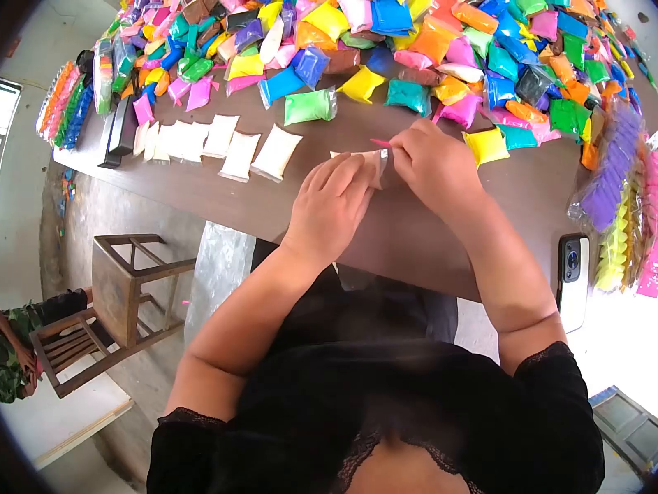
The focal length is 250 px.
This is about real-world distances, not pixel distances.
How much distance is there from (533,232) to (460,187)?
0.613 ft

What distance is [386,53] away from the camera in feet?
0.918

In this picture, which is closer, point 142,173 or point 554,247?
point 554,247

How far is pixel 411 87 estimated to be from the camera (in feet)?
0.924

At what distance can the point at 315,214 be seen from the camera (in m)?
0.278

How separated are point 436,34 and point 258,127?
290 mm

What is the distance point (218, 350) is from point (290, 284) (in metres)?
0.118

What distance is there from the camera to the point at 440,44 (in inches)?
8.99

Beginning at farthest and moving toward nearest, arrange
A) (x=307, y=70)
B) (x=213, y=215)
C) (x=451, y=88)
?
(x=213, y=215), (x=307, y=70), (x=451, y=88)

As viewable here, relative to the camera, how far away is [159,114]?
38.2 centimetres

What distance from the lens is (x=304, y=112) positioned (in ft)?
1.030

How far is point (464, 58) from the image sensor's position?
9.48 inches

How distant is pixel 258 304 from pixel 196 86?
1.276 feet

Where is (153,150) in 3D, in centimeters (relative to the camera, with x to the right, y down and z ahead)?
(-34.2, -18.0, 37.4)

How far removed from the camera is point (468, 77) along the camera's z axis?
9.87 inches

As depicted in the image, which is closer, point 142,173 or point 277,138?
point 277,138

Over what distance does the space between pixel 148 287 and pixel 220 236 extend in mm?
777

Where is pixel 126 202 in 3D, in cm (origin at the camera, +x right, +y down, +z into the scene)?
(-125.7, -25.6, 117.2)

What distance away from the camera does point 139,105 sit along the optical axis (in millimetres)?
352

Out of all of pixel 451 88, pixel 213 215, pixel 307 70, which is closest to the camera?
pixel 451 88

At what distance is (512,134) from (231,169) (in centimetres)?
41.8

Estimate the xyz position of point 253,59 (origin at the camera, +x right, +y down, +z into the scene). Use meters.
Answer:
(-0.123, -0.288, 0.300)
